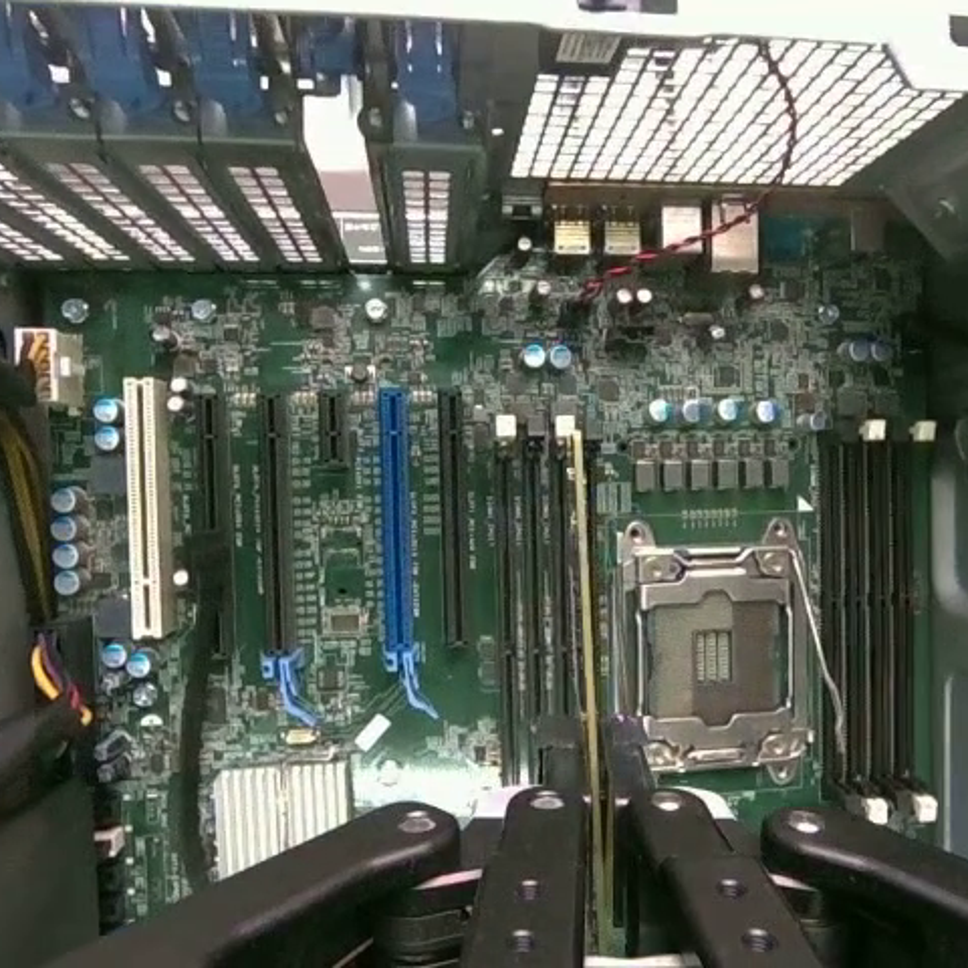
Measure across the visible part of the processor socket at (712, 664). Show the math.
Physical size ≈ 8.4 cm
Edges: (710, 548), (714, 770)
Size in pixels = √((714 − 710)² + (770 − 548)²) = 222 px
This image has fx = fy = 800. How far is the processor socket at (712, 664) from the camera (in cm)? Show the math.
Distance = focal length × physical size ÷ size in pixels = 800 × 8.4 ÷ 222 = 30.3 cm
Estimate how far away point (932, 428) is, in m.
0.29
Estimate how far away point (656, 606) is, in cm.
29.4
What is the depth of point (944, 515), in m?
0.31
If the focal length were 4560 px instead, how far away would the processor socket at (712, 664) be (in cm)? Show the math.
Distance = focal length × physical size ÷ size in pixels = 4560 × 8.4 ÷ 222 = 172.5 cm
